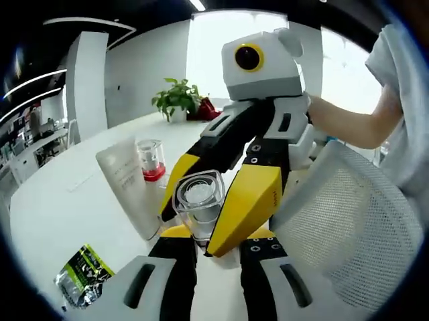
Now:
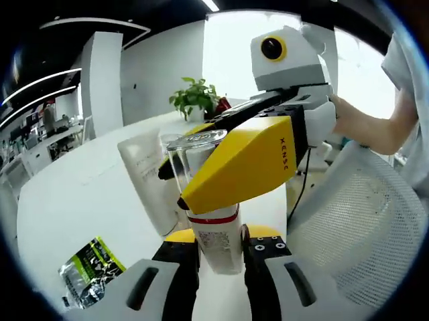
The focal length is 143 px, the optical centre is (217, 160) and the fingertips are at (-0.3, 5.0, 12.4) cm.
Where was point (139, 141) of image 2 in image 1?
[116, 151]
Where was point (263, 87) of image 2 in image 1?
[237, 96]
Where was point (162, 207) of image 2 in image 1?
[143, 212]
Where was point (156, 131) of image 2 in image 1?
[133, 139]
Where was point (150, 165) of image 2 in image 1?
[127, 173]
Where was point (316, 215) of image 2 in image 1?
[301, 211]
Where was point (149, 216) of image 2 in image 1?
[131, 222]
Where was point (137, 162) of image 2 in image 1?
[115, 171]
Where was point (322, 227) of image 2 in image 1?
[308, 222]
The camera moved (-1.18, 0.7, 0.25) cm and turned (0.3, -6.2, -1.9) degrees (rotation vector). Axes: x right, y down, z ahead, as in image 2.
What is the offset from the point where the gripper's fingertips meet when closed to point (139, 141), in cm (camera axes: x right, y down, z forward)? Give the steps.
Match in image 1: (116, 151)
Lens distortion: too large to triangulate
Depth by eye ≈ 13.1 cm
Right of the camera ≈ -8.1 cm
Down from the camera ≈ -2.0 cm
Offset = (right, down, depth) - fingertips = (-8.1, -2.0, 13.1) - (-0.3, 5.0, 12.4) = (-7.8, -7.0, 0.7) cm
Between the fingers? no
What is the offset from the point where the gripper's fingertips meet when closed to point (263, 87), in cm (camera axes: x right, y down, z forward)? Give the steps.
Match in image 1: (237, 96)
Lens distortion: too large to triangulate
Depth by eye ≈ 13.0 cm
Right of the camera ≈ 4.9 cm
Down from the camera ≈ -7.7 cm
Offset = (right, down, depth) - fingertips = (4.9, -7.7, 13.0) - (-0.3, 5.0, 12.4) = (5.2, -12.7, 0.6) cm
Between the fingers? no
